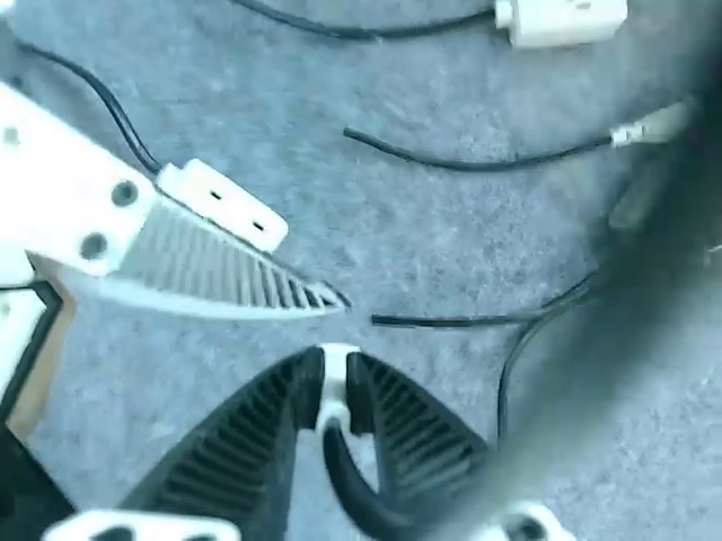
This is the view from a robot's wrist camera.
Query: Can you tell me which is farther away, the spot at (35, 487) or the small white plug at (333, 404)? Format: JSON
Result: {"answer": "spot at (35, 487)"}
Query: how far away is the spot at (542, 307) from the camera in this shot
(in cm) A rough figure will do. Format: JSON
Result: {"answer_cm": 24}
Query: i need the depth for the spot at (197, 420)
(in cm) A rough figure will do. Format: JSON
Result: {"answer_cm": 23}
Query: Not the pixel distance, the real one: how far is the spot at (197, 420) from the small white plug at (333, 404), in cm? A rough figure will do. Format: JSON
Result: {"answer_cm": 13}
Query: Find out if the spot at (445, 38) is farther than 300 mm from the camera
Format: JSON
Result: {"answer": false}
